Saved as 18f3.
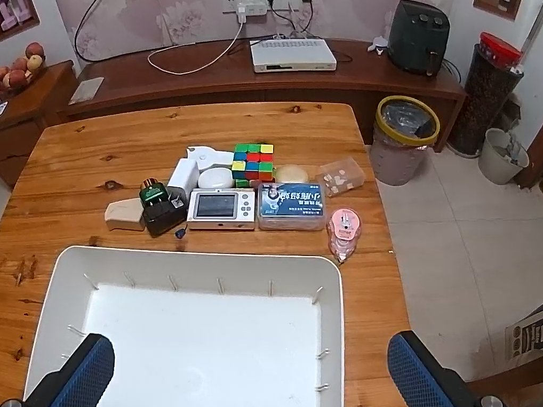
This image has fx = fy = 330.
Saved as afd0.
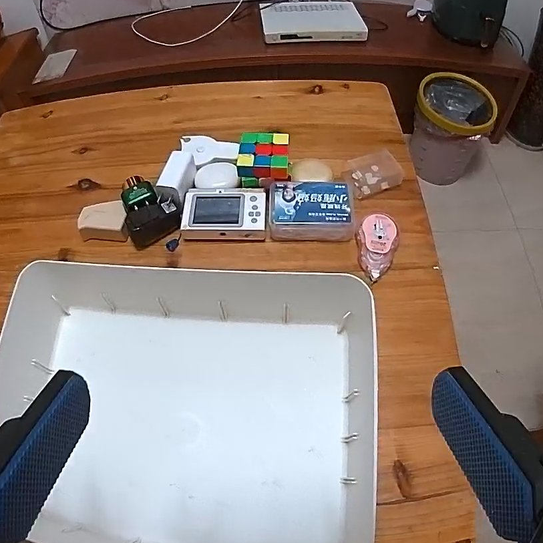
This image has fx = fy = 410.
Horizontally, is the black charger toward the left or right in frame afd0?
left
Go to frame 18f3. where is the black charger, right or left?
left
